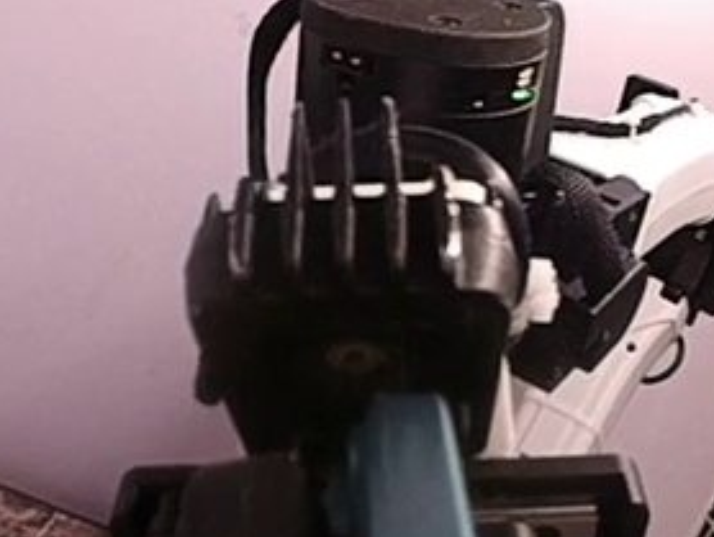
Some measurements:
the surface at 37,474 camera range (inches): 28
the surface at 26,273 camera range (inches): 27
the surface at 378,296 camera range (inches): 4
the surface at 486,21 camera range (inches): 7
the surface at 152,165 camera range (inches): 26
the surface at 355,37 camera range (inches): 7
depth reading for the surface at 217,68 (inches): 26
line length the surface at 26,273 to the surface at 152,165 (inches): 5
